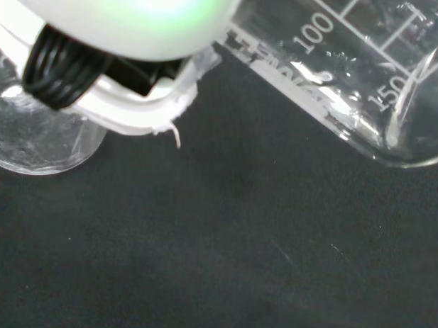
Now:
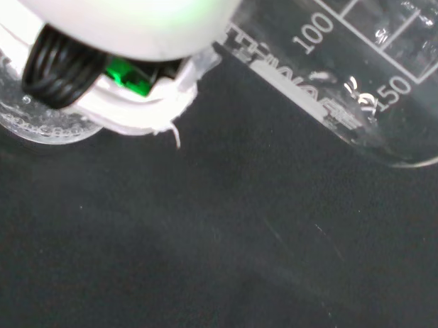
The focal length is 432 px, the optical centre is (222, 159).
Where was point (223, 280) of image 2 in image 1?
[228, 310]
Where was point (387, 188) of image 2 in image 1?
[411, 200]
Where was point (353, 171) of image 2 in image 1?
[370, 183]
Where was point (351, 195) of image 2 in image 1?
[369, 210]
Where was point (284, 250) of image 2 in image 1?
[296, 274]
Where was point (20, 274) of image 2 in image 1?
[4, 312]
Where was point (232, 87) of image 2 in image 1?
[232, 103]
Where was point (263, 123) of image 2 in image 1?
[267, 139]
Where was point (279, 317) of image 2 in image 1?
out of view
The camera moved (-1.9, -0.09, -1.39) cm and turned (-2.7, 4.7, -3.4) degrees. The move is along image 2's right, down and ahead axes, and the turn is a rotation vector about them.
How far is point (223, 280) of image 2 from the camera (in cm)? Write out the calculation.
Same point in image 1: (228, 310)
Lens distortion: small
With the camera's turn undone = (228, 310) rotated by (2.7, -4.7, 3.4) degrees = (184, 287)
Shift in x = 184 - 223 = -39 px
Pixels from centre = 184 - 222 = -38 px
Depth = (focal length * move right - pixels from centre * move ahead) / shift = (432 * (-1.9) - (-38) * (-1.39)) / (-39) = (-820.8 - 52.82) / (-39) = -873.62 / (-39) = 22.4 cm
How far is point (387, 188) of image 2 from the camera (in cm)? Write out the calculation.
Same point in image 1: (411, 200)
Lens distortion: small
With the camera's turn undone = (411, 200) rotated by (2.7, -4.7, 3.4) degrees = (367, 188)
Shift in x = 367 - 387 = -20 px
Pixels from centre = 367 - 222 = 145 px
Depth = (focal length * move right - pixels from centre * move ahead) / shift = (432 * (-1.9) - 145 * (-1.39)) / (-20) = (-820.8 - (-201.55)) / (-20) = -619.25 / (-20) = 31.0 cm
